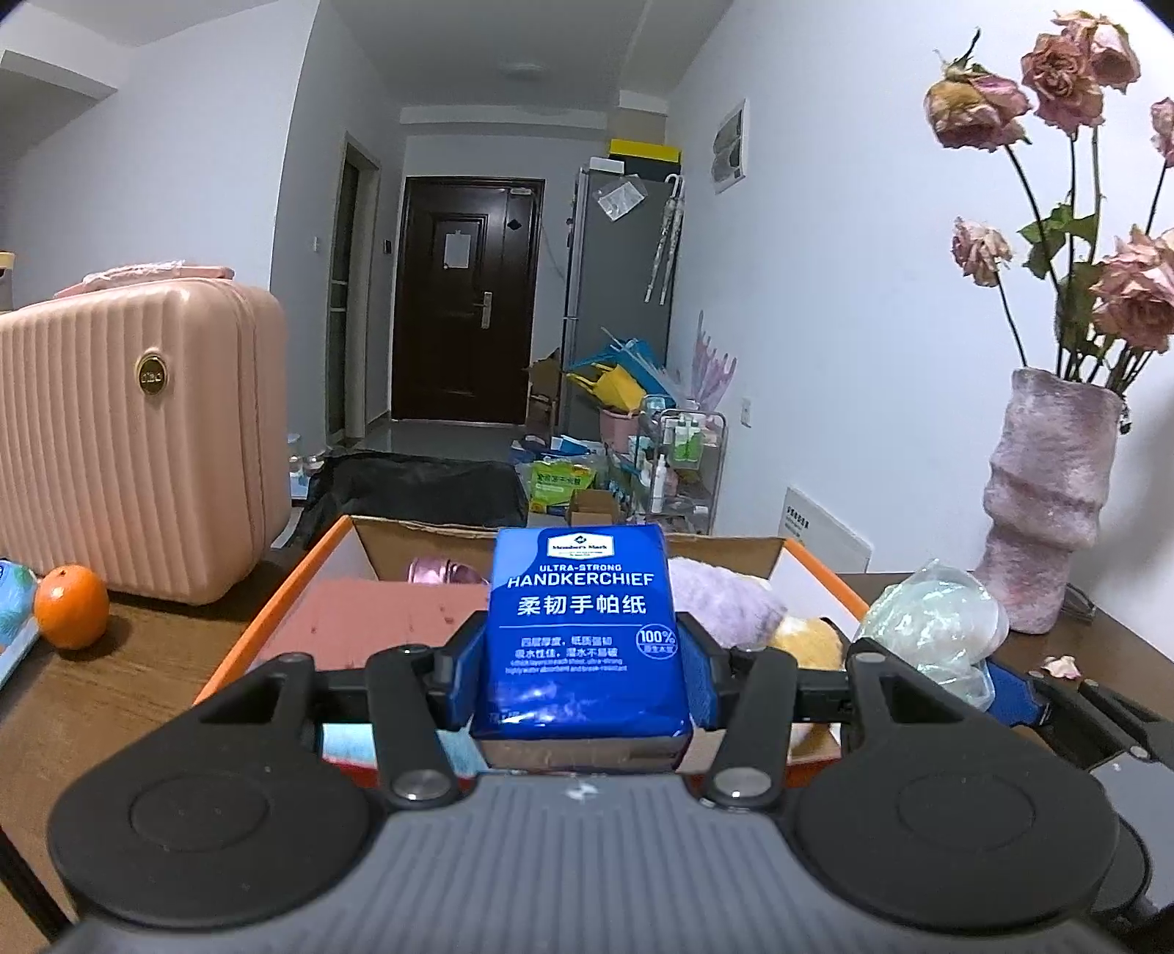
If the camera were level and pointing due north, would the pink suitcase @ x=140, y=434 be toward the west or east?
West.
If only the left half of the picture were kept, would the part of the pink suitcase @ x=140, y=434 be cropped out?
No.
